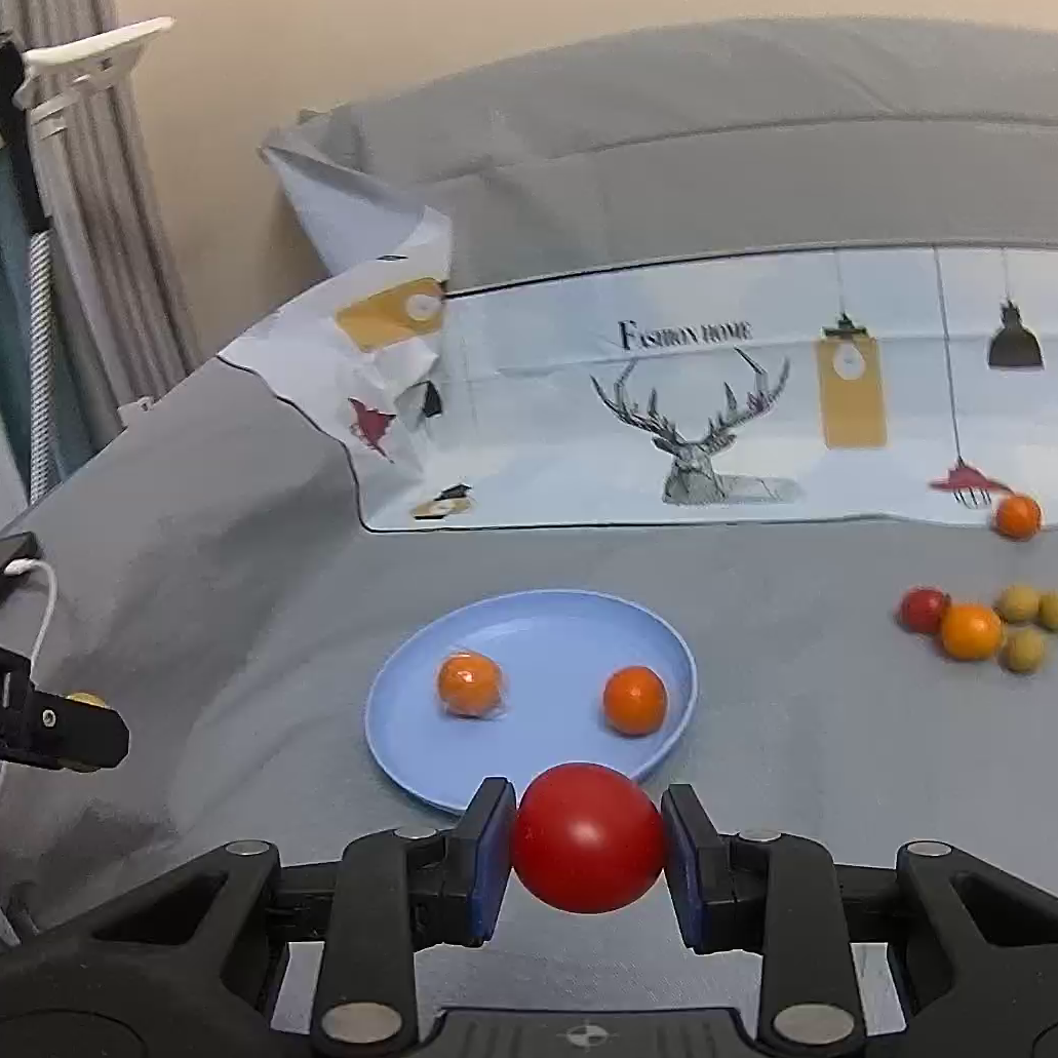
Suppose I flip the picture like a mirror. Where does the red fruit at (925, 608) land relative to the orange at (634, 696): left or right?
Answer:
left
If you sort the red fruit at (925, 608) and the orange at (634, 696) by negative x ascending, which is at index 0, the orange at (634, 696) or the red fruit at (925, 608)?
Answer:
the red fruit
If the orange at (634, 696) and the red tomato at (588, 839) were towed in a line straight toward the camera, would the red tomato at (588, 839) be in front?
Answer:
yes
